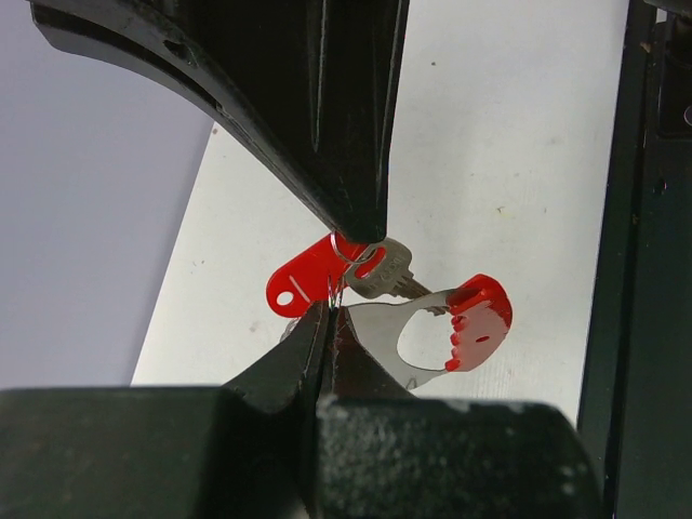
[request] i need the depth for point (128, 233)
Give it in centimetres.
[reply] Roughly 73.8 cm
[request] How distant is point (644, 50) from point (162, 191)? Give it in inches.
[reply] Roughly 29.7 in
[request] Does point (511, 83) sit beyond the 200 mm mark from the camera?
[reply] Yep
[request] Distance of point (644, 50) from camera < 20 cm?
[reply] Nope
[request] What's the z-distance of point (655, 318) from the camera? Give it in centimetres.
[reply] Roughly 39.5 cm
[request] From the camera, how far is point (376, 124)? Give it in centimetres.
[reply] Roughly 12.9 cm
